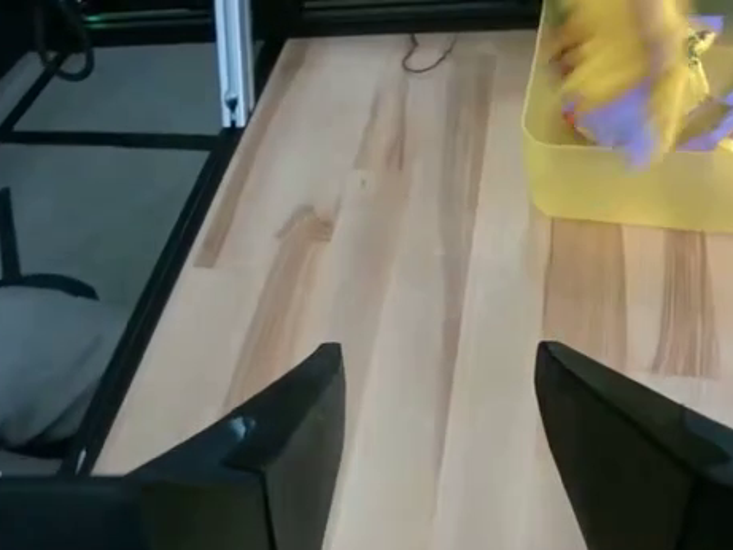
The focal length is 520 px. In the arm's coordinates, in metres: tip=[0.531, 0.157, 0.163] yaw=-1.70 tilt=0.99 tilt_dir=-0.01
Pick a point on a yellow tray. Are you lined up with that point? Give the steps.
Yellow tray: at (706, 191)
Where the gripper would land if it went straight down: (494, 520)
Error right in the picture ≈ 0.125 m
Error up in the picture ≈ 0.142 m
Picture right, in the arm's axes = (cos(yaw), sin(yaw)) = (cos(-1.70), sin(-1.70)) = (-0.129, -0.992)
Picture up, in the arm's axes = (-sin(yaw), cos(yaw)) = (0.992, -0.129)
Move = error right × picture right + error up × picture up = 0.125 × (-0.129, -0.992) + 0.142 × (0.992, -0.129) = (0.125, -0.142) m
Goal = tip + move = (0.531, 0.157) + (0.125, -0.142) = (0.656, 0.015) m
Length of the move = √(0.125² + (-0.142)²) = 0.189 m
Lined up (within 0.02 m)? 0.189 ≥ 0.02, so no
